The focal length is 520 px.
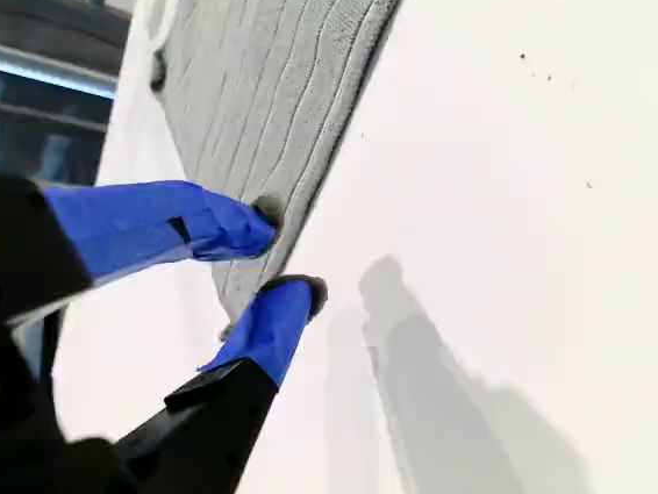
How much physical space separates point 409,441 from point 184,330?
7.51 inches

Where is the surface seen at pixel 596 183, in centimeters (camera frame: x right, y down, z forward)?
(5.1, -1.2, 9.8)

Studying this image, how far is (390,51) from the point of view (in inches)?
6.14

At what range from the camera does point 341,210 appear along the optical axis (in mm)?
171

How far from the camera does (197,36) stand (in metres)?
0.336

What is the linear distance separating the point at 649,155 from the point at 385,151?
0.076m

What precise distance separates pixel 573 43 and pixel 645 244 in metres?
0.043

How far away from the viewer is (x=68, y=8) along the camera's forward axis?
2.402 m

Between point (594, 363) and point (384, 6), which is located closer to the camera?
point (594, 363)

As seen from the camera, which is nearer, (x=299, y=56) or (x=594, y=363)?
(x=594, y=363)

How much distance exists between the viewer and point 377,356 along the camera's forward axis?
0.150 meters

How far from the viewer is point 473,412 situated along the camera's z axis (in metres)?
0.119

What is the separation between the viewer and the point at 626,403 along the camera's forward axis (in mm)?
91

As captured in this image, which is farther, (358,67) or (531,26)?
(358,67)

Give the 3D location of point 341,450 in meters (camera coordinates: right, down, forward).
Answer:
(0.004, 0.061, 0.161)

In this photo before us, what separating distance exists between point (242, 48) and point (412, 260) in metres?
0.172

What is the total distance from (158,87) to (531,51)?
362 mm

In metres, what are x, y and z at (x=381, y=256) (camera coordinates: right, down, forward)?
(0.015, 0.003, 0.152)

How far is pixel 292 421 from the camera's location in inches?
7.35

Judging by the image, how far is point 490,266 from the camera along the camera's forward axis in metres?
0.118

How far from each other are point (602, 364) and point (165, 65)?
39.2 cm

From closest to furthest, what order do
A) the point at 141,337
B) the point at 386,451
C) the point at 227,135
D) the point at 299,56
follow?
1. the point at 386,451
2. the point at 299,56
3. the point at 227,135
4. the point at 141,337

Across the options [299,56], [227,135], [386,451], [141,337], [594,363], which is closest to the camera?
[594,363]
